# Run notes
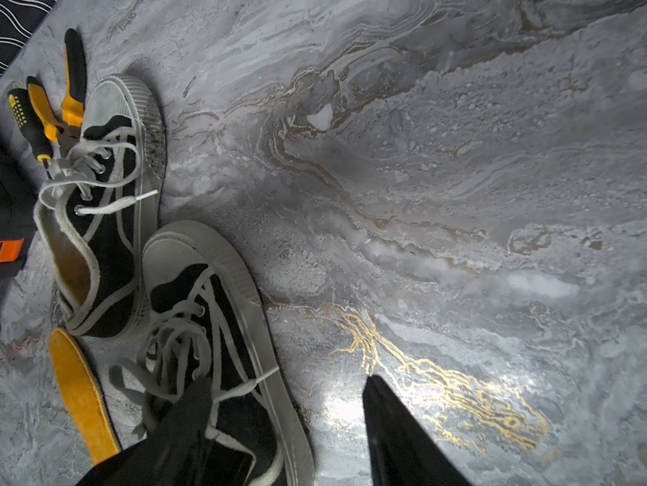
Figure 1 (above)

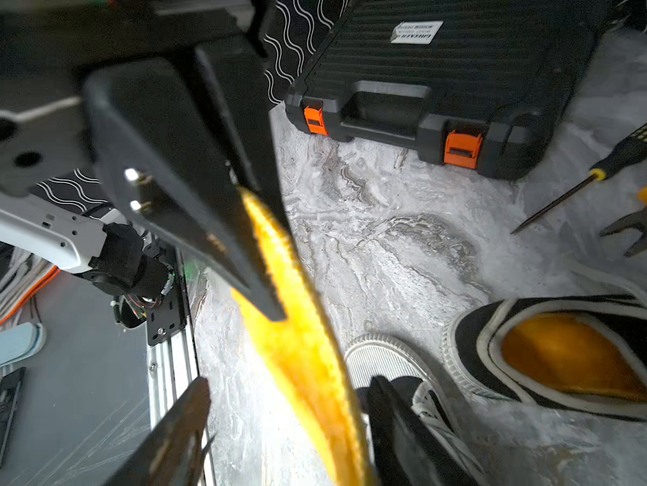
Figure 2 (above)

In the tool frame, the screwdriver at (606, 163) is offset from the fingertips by 33.4 centimeters to the right, 2.4 centimeters up and 23.0 centimeters forward.
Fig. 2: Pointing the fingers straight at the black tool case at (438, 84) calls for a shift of 18.6 centimeters to the right and 9.6 centimeters up.
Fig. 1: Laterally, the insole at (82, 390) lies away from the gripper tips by 26.4 centimeters to the left.
